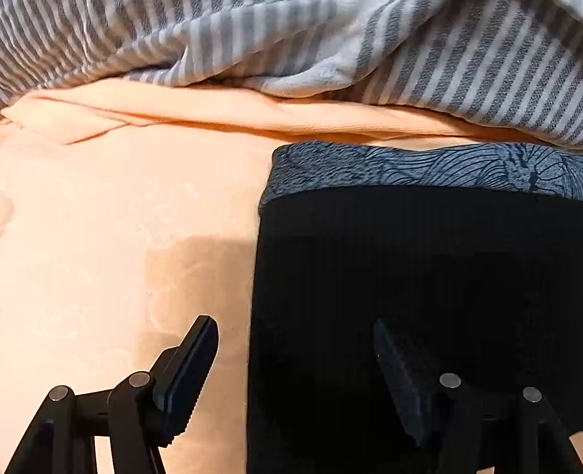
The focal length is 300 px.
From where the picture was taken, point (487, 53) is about 13.1 cm away.
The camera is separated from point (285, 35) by 15.5 cm.
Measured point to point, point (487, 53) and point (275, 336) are 21.2 cm apart.
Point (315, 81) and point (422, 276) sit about 14.2 cm from each other.
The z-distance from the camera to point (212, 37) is 15.0 cm.
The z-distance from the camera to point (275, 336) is 14.1 cm.
